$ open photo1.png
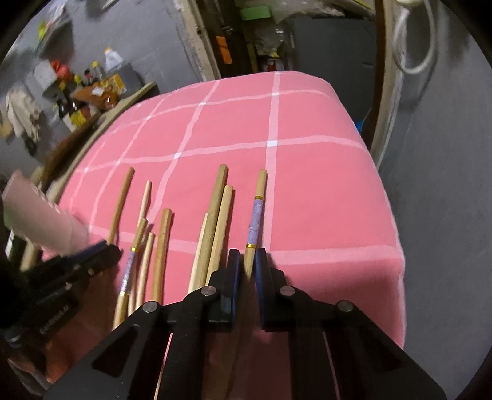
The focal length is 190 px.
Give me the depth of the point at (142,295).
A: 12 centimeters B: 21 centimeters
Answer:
A
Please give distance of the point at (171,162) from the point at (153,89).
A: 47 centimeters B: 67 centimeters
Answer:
B
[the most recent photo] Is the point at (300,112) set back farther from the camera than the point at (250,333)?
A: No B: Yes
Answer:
B
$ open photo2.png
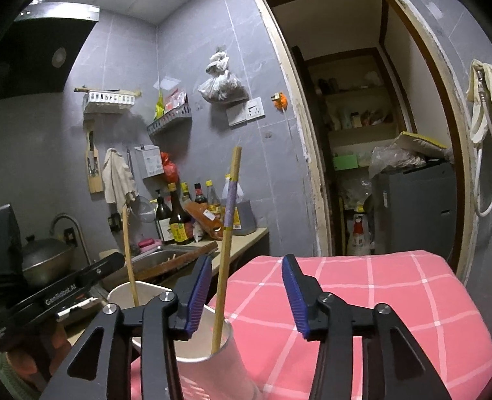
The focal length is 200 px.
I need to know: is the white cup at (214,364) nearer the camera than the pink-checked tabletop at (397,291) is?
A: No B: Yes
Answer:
B
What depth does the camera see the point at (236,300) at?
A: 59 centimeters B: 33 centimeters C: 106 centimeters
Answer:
B
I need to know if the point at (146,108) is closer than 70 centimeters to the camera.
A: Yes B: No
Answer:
B
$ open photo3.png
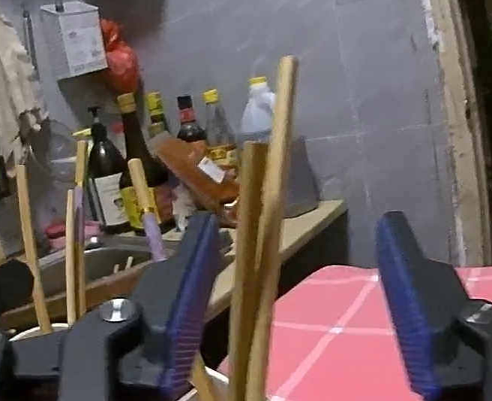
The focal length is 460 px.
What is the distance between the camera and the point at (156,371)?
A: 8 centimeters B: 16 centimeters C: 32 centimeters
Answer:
A
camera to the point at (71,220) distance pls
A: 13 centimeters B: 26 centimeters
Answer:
B
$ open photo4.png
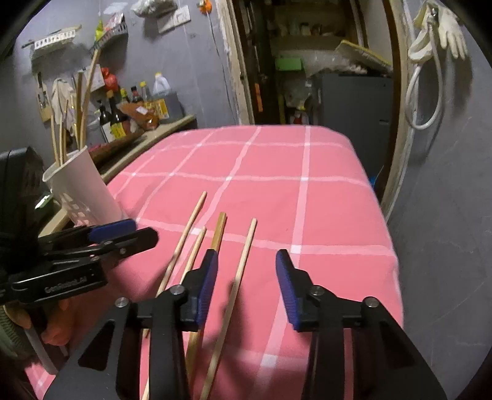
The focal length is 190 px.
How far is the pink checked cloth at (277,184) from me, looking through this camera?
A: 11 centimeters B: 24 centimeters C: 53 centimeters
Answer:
B
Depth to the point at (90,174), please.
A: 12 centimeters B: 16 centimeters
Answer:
B
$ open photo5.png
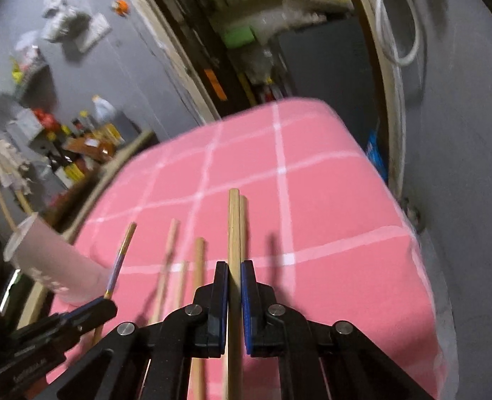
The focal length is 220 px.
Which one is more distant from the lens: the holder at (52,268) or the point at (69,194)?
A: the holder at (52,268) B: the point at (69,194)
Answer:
B
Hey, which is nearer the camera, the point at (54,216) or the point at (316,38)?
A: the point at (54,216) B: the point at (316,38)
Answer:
A
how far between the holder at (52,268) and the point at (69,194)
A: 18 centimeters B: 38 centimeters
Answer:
B
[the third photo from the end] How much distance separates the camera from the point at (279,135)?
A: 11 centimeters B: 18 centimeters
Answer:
B
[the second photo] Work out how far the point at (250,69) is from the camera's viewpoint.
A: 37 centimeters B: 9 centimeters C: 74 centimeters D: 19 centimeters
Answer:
C
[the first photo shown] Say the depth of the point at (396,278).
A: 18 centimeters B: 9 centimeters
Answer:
B
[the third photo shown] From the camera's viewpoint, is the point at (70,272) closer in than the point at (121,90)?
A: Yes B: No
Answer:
A
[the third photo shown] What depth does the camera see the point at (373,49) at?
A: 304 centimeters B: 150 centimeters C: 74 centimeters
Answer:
C
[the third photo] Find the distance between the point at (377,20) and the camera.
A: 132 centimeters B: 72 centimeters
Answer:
B
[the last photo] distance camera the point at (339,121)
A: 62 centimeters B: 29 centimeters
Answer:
B
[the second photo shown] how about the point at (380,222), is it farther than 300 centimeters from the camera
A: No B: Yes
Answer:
A
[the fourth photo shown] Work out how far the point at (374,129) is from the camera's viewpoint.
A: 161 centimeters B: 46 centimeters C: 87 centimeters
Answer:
C
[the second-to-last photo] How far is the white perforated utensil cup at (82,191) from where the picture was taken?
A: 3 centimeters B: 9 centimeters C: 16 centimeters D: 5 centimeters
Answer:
C
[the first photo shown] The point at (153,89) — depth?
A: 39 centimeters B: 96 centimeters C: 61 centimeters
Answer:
C
